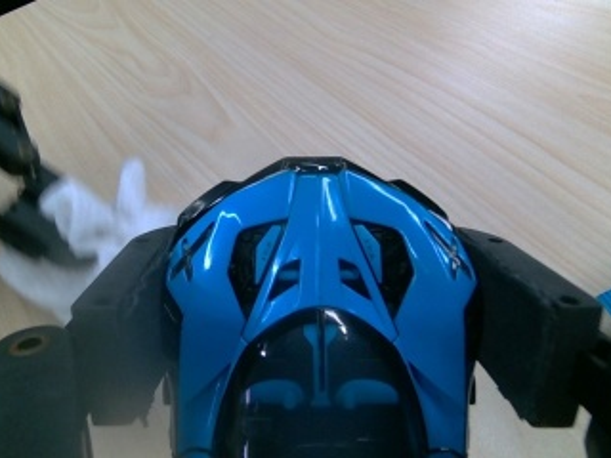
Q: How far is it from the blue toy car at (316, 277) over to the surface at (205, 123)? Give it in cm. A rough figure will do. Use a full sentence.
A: Measured point to point, the blue toy car at (316, 277) and the surface at (205, 123) are 22 cm apart.
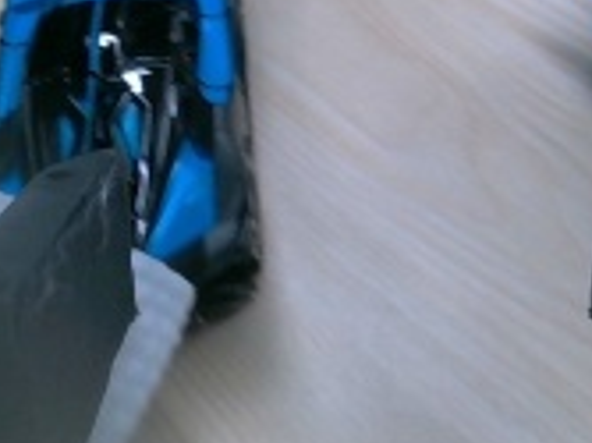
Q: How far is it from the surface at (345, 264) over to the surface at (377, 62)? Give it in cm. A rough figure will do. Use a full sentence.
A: Measured point to point, the surface at (345, 264) and the surface at (377, 62) are 7 cm apart.
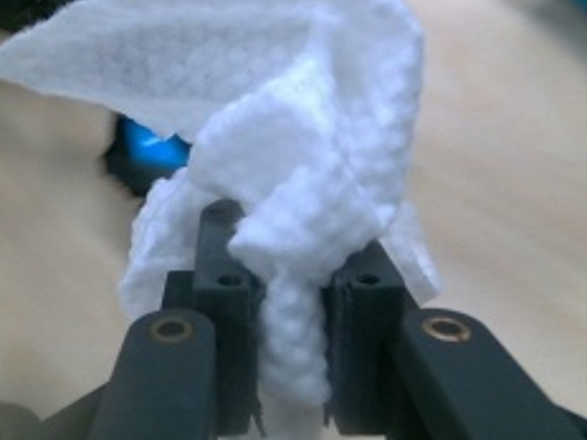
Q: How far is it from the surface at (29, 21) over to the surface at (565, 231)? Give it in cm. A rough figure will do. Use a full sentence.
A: Measured point to point, the surface at (29, 21) and the surface at (565, 231) are 16 cm apart.
